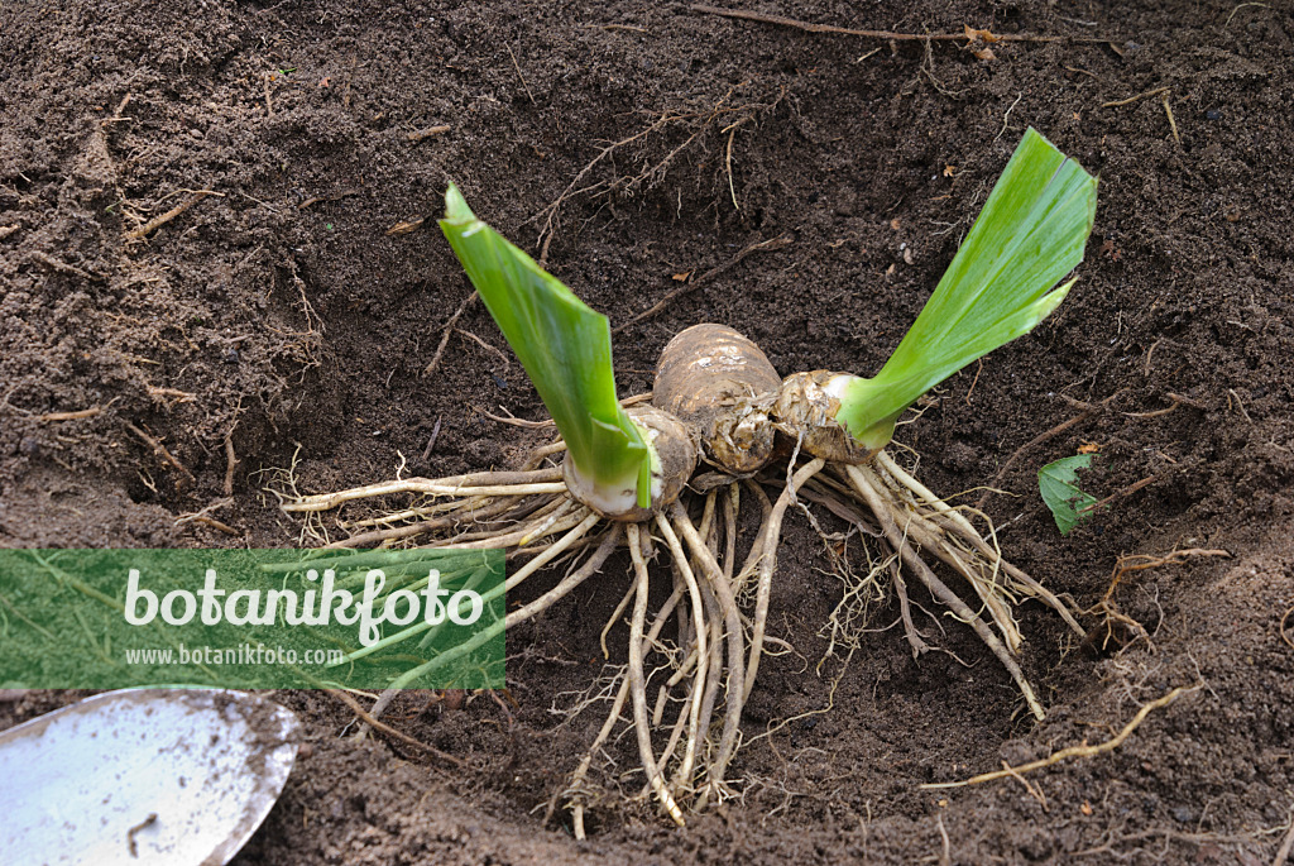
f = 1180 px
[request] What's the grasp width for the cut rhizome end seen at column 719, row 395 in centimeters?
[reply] 3.9 centimeters
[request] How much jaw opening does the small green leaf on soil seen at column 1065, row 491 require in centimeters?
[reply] 2.0 centimeters
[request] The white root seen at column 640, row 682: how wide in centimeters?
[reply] 0.5 centimeters
